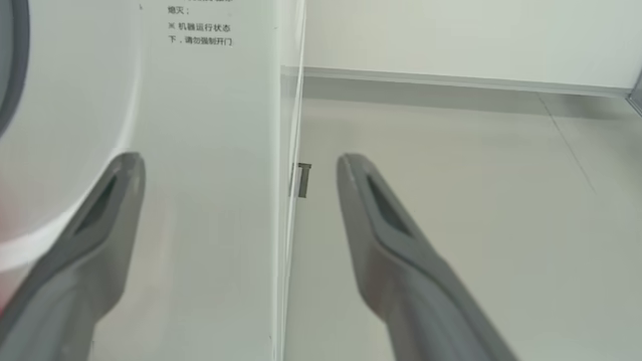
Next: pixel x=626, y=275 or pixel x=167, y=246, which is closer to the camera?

pixel x=167, y=246

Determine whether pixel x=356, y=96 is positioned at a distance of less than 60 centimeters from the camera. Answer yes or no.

no

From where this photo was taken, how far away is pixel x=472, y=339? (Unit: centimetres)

7.5 centimeters

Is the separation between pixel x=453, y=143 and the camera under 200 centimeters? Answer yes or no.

yes

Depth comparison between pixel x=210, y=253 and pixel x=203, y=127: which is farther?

pixel x=210, y=253

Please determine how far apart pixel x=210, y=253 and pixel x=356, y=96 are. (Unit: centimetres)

78.9 centimeters

